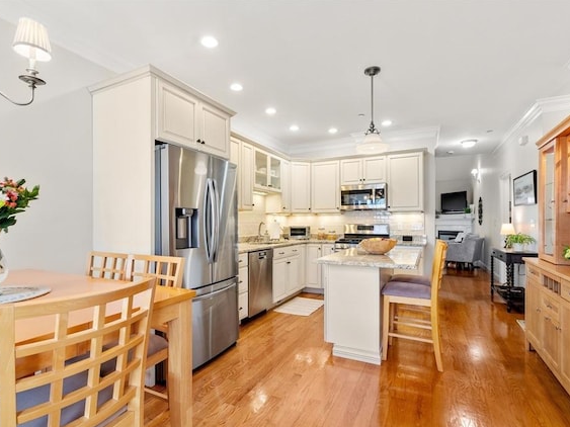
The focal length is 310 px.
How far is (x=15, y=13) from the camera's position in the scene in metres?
2.07

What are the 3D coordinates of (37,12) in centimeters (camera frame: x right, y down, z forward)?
(-176, -143, 214)

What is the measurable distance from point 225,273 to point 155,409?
1.14 m

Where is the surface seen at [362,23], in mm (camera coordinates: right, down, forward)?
(593, -1450, 2366)

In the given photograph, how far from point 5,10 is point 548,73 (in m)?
4.73

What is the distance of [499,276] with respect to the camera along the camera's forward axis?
6087 mm

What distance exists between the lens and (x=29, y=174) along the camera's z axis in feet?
7.13

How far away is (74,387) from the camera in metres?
1.13

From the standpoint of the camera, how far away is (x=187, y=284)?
2372 mm

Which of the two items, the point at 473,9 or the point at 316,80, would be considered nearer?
the point at 473,9

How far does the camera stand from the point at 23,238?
6.96 feet

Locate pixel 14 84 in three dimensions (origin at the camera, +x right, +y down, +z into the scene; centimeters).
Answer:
(-190, -91, 211)

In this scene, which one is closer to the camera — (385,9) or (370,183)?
(385,9)

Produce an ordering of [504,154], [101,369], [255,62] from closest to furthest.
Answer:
[101,369] → [255,62] → [504,154]

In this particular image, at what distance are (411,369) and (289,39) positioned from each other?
2882 mm

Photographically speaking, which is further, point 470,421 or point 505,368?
point 505,368

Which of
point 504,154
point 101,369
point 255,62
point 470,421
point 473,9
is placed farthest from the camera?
point 504,154

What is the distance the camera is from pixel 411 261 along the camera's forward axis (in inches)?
103

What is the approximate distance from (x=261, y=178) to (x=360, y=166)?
1777 millimetres

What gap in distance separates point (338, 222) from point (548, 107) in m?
3.27

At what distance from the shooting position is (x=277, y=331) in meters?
3.37

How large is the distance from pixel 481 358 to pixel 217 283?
2.40m

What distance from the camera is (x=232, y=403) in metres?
2.04
